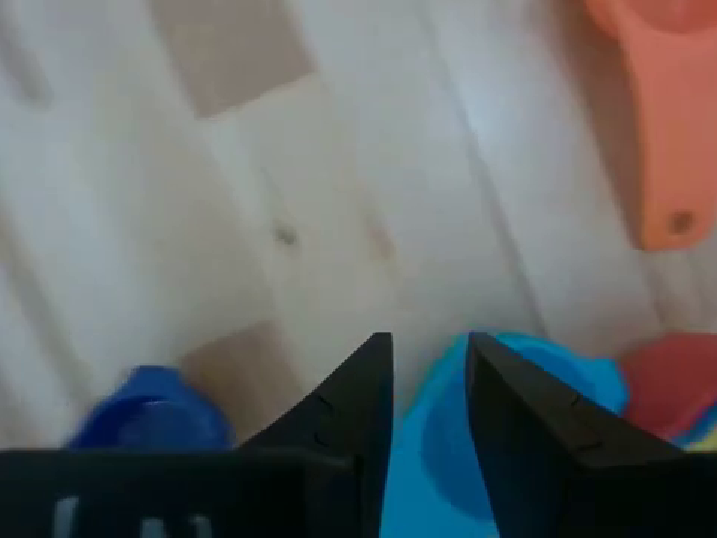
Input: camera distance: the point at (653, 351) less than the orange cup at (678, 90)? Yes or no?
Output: No.
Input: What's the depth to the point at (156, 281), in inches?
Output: It's 7.2 inches away.
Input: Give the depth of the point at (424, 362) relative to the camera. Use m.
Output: Estimated at 0.186 metres.
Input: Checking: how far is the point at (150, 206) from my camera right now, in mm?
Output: 180 millimetres from the camera.
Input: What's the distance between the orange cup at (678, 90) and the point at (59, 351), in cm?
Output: ~23.5 centimetres
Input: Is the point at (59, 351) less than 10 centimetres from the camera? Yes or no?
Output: No.
